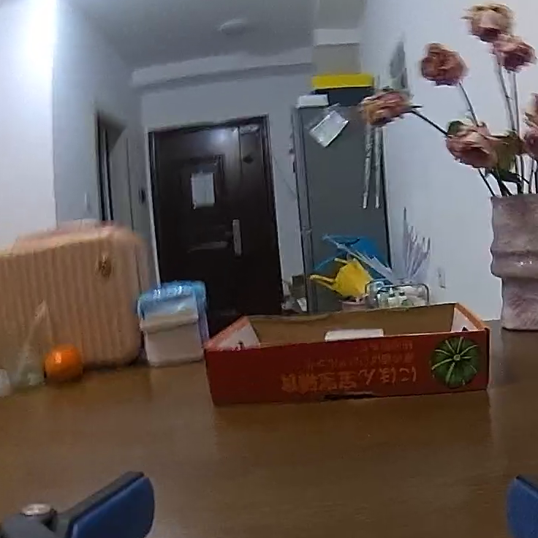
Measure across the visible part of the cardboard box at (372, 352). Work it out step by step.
Real span ≈ 32.7 cm
Endpoints: (206, 362), (488, 346)
Span in the image = √((488 - 206)² + (362 - 346)²) = 282 px
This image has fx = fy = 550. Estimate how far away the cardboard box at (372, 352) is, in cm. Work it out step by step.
Distance = focal length × real span / span in the image = 550 × 32.7 / 282 = 63.8 cm
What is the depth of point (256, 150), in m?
4.996
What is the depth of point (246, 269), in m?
5.193
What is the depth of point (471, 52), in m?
1.546
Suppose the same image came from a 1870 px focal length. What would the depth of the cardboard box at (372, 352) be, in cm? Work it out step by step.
Distance = focal length × real span / span in the image = 1870 × 32.7 / 282 = 216.8 cm
